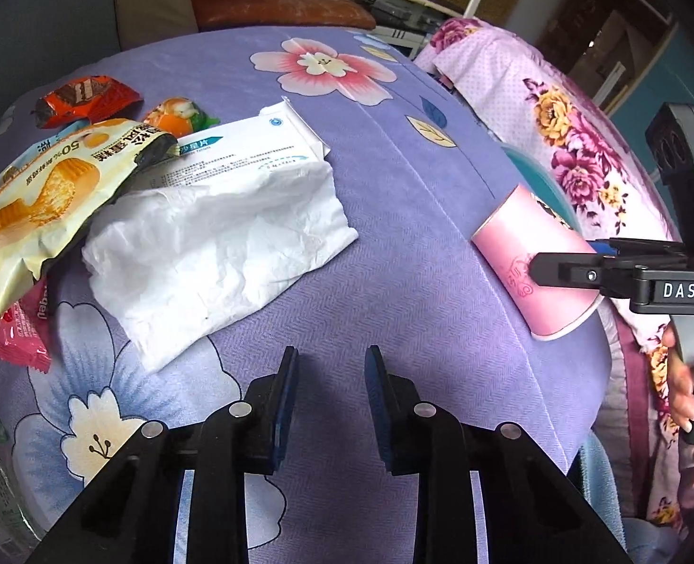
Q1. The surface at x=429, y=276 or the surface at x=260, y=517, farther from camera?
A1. The surface at x=429, y=276.

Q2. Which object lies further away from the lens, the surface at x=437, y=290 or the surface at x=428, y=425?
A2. The surface at x=437, y=290.

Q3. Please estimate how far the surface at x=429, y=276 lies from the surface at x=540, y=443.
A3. ~147 millimeters.

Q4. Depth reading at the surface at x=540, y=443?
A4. ~147 millimeters.

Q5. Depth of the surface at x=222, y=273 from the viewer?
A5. ~132 millimeters.

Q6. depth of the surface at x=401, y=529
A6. ~108 millimeters.

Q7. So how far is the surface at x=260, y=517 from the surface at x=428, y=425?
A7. ~94 millimeters.

